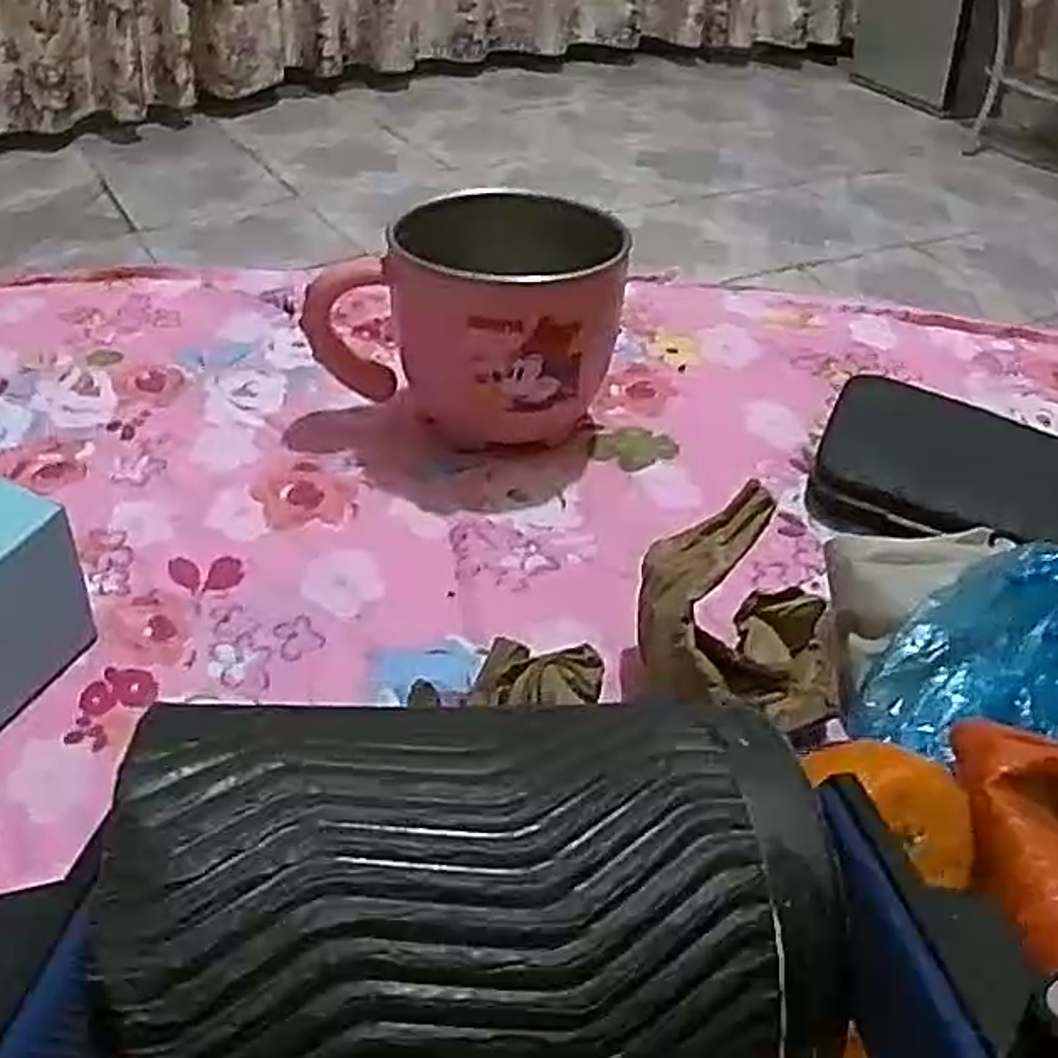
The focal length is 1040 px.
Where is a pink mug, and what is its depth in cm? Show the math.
Pixel: (487, 338)
Edges: (307, 290), (615, 341)
Size in the image = sqrt((615 - 307)^2 + (341 - 290)^2) = 312 px
True size: about 10.2 cm
Distance = focal length * true size / size in the image = 1040 * 10.2 / 312 = 34.0 cm
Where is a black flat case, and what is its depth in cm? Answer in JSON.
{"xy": [1010, 497], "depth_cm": 32.0}
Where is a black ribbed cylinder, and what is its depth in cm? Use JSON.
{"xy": [455, 956], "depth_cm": 8.4}
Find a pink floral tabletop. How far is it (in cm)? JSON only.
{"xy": [219, 455], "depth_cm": 34.9}
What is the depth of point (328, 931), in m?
0.08
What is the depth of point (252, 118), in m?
2.13
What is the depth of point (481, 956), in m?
0.09
